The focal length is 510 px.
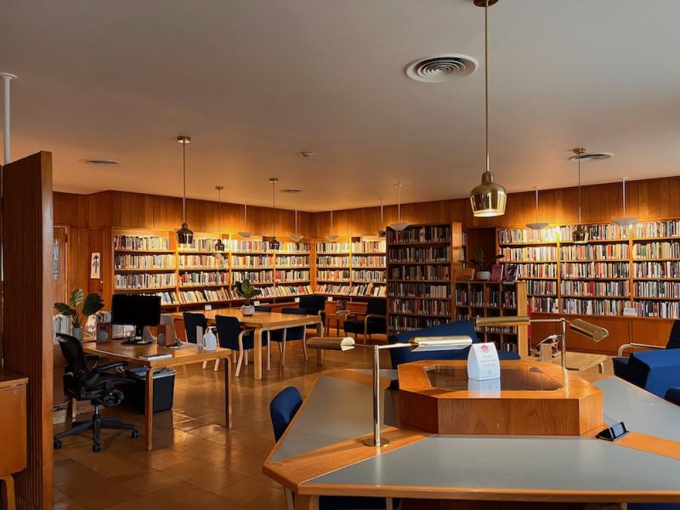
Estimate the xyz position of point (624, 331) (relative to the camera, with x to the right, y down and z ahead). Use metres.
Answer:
(4.71, 1.26, 8.38)

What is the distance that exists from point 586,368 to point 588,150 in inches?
101

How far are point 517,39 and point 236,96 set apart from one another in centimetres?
213

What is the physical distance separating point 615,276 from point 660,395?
5002mm

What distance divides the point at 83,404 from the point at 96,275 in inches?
166

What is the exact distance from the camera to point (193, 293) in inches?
399

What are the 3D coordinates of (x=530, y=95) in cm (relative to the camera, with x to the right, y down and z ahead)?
(154, -129, 408)

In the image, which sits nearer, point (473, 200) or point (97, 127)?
point (473, 200)

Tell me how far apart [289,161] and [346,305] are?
5769mm

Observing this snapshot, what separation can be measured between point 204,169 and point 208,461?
13.9ft

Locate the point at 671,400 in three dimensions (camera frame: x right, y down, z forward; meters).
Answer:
(1.97, 0.87, 3.00)

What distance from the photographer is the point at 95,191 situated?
9125mm

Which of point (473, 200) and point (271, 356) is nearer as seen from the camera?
point (473, 200)

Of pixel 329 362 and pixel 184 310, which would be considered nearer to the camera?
pixel 329 362

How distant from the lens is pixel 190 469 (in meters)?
3.87

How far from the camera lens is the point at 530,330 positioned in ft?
29.9

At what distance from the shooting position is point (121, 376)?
16.8 ft

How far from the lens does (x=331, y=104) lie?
425 cm

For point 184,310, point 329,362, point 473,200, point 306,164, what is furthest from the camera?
point 184,310

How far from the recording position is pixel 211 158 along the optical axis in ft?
20.9

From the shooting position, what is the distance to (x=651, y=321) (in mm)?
8109

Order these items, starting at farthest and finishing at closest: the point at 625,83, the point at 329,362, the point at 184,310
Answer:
the point at 184,310
the point at 329,362
the point at 625,83

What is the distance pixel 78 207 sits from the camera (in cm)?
938
